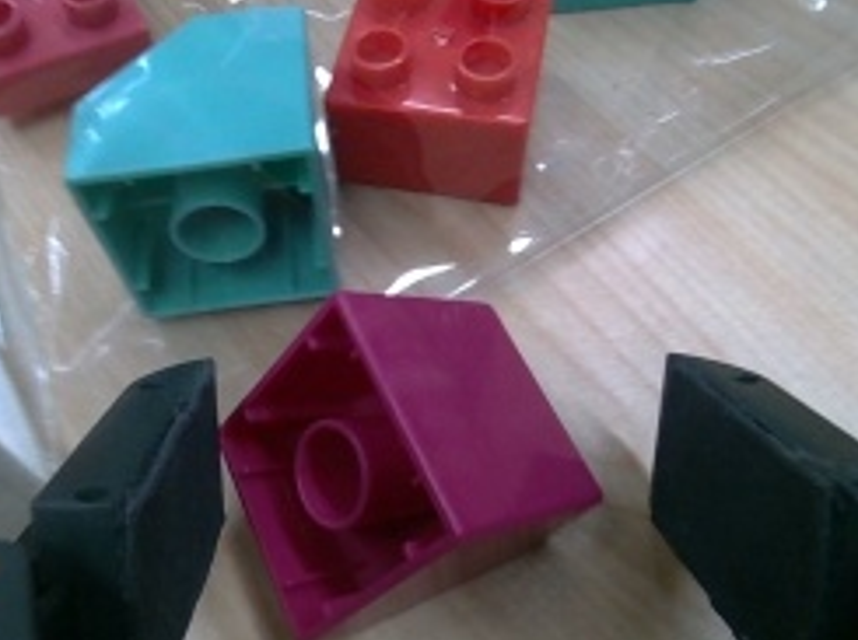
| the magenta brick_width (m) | 0.04 |
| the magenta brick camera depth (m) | 0.08 |
